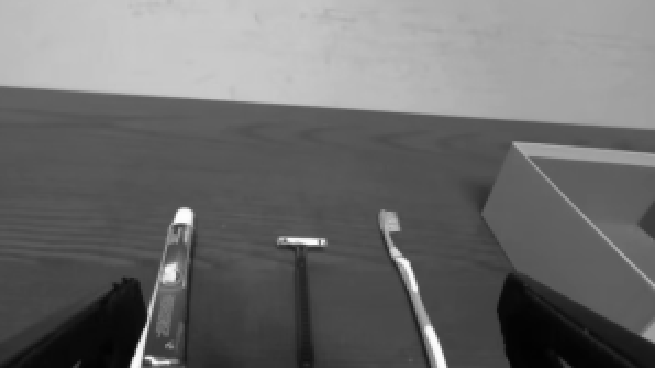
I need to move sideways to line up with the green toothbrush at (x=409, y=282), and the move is 80 millimetres to the right.
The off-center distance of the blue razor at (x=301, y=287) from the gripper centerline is 9 millimetres to the left.
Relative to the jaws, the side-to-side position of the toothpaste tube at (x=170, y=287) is 105 millimetres to the left.
